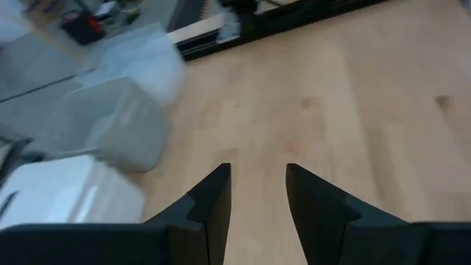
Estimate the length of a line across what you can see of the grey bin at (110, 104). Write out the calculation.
True size: about 22.9 cm
Edge pixels: (54, 111), (168, 132)
Size in the image = sqrt((168 - 54)^2 + (132 - 111)^2) = 116 px
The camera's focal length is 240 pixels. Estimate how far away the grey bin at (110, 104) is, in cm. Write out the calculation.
Distance = focal length * true size / size in the image = 240 * 22.9 / 116 = 47.4 cm
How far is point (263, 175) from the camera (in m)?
0.355
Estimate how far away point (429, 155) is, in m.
0.281
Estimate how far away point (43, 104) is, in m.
2.982
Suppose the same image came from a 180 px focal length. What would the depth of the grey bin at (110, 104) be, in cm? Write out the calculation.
Distance = focal length * true size / size in the image = 180 * 22.9 / 116 = 35.5 cm
